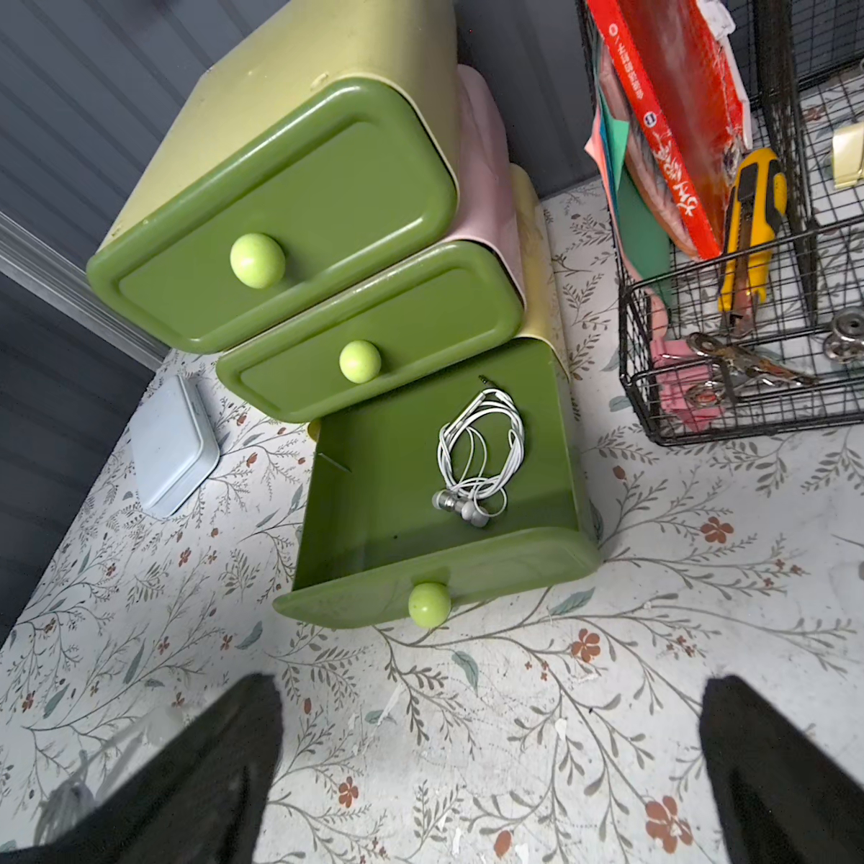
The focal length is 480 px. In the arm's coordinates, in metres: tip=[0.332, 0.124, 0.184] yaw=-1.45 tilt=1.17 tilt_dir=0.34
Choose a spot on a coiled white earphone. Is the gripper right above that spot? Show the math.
Coiled white earphone: pixel (466, 490)
Where the gripper would land: (676, 772)
Error right in the image ≈ -0.105 m
Error up in the image ≈ 0.152 m
Image right, in the arm's axes = (cos(yaw), sin(yaw)) = (cos(-1.45), sin(-1.45)) = (0.121, -0.993)
Image up, in the arm's axes = (-sin(yaw), cos(yaw)) = (0.993, 0.121)
Move = error right × image right + error up × image up = -0.105 × (0.121, -0.993) + 0.152 × (0.993, 0.121) = (0.138, 0.123) m
Target = tip + move = (0.332, 0.124) + (0.138, 0.123) = (0.470, 0.247) m
Length of the move = √(0.138² + 0.123²) = 0.185 m
Lined up (within 0.02 m)? 0.185 ≥ 0.02, so no
